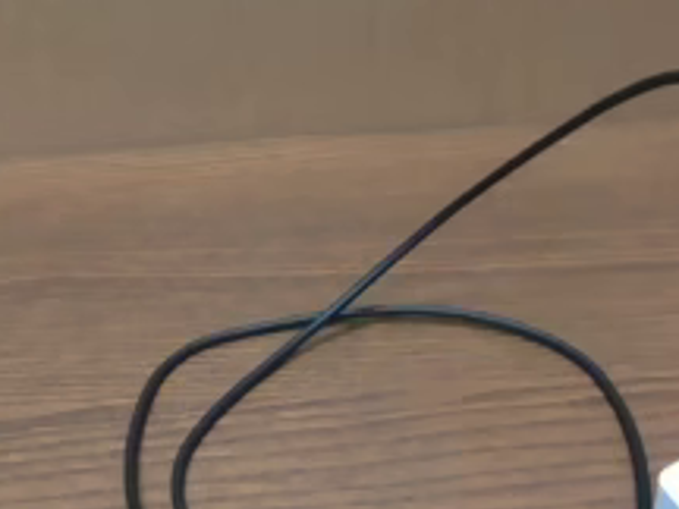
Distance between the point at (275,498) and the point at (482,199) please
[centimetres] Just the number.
24.4
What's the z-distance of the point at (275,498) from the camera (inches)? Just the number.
14.3
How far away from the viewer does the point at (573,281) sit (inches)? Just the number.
19.1
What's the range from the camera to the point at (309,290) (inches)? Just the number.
18.9
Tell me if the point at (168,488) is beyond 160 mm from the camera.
yes
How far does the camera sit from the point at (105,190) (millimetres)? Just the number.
578
